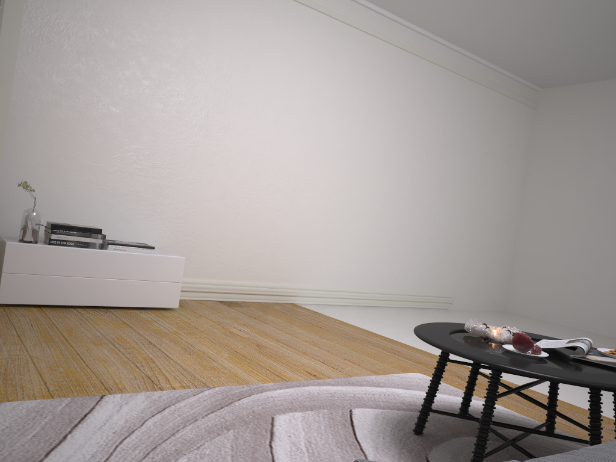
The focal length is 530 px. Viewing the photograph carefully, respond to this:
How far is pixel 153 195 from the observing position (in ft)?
14.6

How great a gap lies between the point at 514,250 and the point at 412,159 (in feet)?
8.00

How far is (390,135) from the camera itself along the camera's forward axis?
599 centimetres

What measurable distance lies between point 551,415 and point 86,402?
1.97 m

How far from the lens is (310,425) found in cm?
213

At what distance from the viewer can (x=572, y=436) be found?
2.46 meters

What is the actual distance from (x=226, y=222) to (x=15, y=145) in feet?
5.78

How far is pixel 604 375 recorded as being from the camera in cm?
179

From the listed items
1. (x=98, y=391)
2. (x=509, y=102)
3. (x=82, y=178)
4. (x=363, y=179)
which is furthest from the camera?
(x=509, y=102)

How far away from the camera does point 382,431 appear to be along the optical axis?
217 centimetres

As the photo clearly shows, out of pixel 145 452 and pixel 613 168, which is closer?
pixel 145 452

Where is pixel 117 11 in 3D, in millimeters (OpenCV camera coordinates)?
(-1654, -1716, 4149)

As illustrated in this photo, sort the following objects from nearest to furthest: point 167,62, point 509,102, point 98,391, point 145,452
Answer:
1. point 145,452
2. point 98,391
3. point 167,62
4. point 509,102

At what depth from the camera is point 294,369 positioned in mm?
2948

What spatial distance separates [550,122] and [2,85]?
258 inches

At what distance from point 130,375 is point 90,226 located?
71.4 inches

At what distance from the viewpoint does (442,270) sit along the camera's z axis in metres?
6.72

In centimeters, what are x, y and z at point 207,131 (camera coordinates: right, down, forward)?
(-107, -88, 468)

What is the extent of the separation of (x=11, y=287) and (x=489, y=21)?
503 centimetres

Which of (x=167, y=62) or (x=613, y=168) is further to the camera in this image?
(x=613, y=168)

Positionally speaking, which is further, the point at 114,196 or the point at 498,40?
the point at 498,40

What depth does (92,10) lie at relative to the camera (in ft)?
13.3

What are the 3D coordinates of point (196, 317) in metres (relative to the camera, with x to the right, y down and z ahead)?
(-0.99, 0.64, 3.97)
